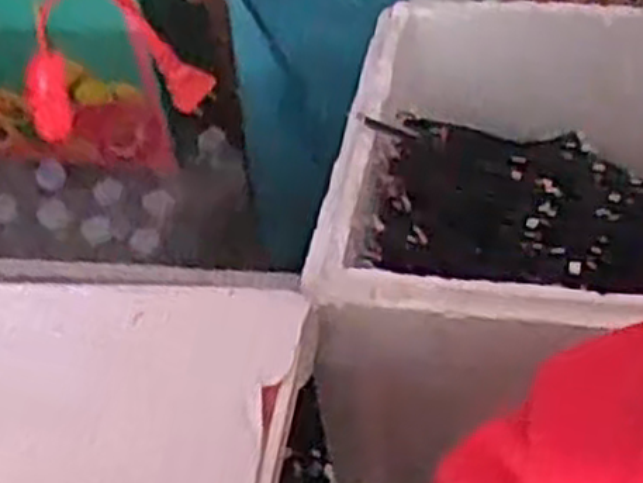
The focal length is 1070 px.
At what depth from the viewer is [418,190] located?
739mm

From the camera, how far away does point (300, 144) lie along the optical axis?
104.6cm

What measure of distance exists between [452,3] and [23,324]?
17.26 inches

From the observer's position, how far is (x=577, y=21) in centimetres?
85.7

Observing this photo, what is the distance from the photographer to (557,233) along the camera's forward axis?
2.371ft

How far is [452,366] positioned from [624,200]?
0.194 metres

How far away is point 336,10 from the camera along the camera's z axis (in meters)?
0.906

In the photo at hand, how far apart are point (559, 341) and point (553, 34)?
13.13 inches

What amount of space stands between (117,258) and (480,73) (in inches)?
18.14

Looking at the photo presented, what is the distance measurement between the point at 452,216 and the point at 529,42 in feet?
0.731

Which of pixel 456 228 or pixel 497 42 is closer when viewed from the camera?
pixel 456 228

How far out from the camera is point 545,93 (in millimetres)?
900

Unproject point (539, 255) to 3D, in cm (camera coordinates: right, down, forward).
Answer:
(15.0, 1.0, 72.2)

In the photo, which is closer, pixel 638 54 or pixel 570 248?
pixel 570 248

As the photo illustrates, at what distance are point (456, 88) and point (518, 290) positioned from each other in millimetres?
318

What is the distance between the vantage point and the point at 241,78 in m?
0.985

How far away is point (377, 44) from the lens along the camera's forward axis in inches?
32.56

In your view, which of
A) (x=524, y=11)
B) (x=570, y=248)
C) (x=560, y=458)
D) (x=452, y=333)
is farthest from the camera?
(x=524, y=11)

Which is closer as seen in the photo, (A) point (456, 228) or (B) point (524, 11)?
(A) point (456, 228)

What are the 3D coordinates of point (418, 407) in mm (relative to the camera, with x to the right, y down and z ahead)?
(61, 104, 667)

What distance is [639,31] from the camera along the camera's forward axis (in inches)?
33.47

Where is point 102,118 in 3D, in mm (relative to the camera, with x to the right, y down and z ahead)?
(-228, -129, 1159)

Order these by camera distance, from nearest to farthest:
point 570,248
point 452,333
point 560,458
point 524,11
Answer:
point 560,458 < point 452,333 < point 570,248 < point 524,11
